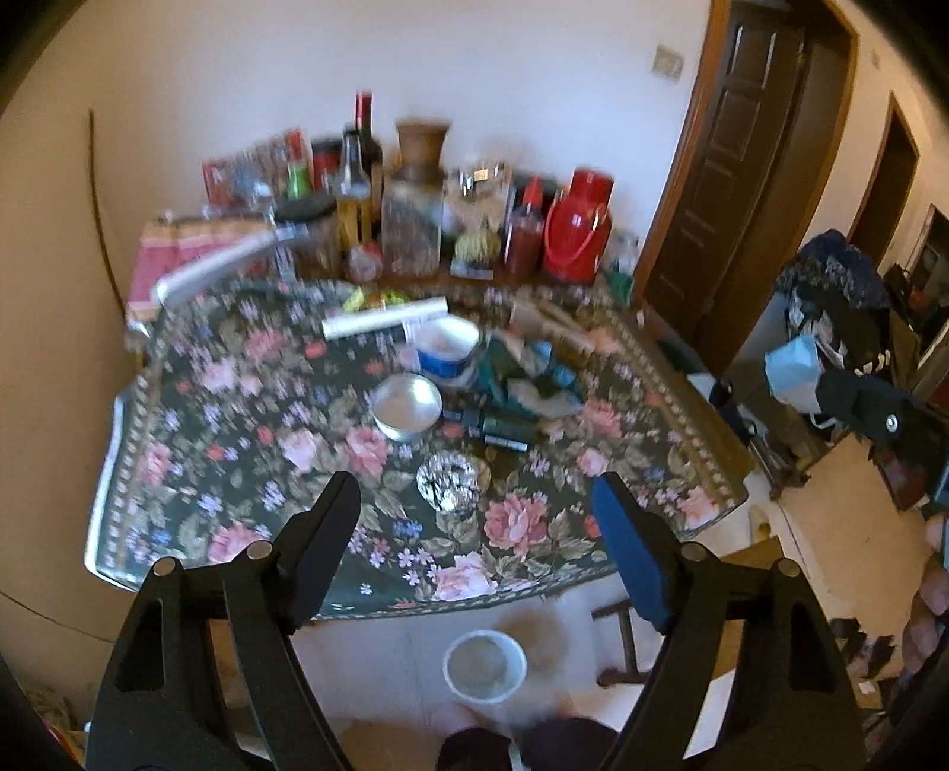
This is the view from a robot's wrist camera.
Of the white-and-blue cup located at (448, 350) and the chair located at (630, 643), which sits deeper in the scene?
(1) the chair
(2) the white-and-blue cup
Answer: (1)
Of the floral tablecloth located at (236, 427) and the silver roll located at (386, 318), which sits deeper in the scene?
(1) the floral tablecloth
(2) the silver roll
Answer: (2)
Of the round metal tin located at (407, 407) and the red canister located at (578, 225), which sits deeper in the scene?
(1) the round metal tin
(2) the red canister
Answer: (2)
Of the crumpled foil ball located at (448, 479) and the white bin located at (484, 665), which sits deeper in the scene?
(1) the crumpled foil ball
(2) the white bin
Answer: (2)
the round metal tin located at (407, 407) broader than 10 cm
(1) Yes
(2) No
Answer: (2)
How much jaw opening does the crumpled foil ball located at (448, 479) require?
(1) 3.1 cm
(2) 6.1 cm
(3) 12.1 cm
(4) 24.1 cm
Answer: (2)
